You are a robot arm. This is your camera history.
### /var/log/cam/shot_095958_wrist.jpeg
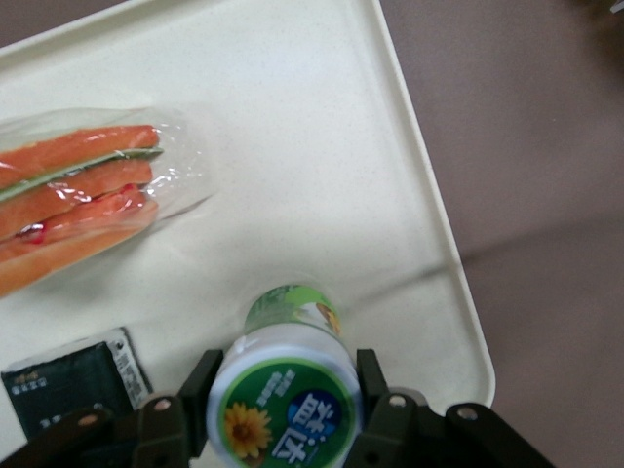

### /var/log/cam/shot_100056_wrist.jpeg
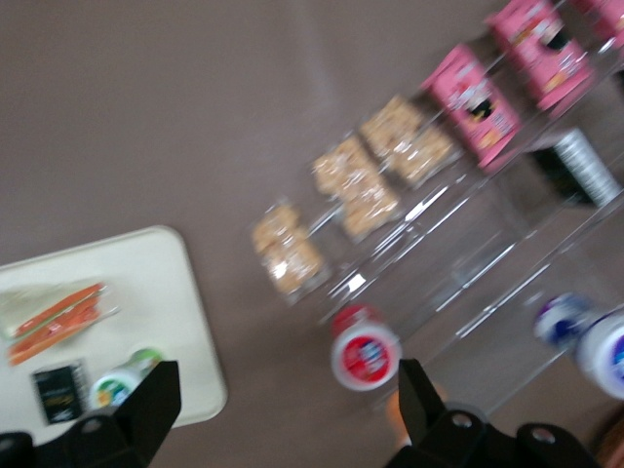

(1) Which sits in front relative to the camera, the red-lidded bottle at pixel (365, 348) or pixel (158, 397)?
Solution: pixel (158, 397)
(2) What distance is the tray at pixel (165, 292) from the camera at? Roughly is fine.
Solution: 50 cm
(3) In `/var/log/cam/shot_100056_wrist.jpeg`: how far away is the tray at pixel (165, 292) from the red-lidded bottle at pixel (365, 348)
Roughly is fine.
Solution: 30 cm
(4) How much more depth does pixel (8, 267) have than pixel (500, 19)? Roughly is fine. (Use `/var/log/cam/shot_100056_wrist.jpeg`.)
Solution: 9 cm
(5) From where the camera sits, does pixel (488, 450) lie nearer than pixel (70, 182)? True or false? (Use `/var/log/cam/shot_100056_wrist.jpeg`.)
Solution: true
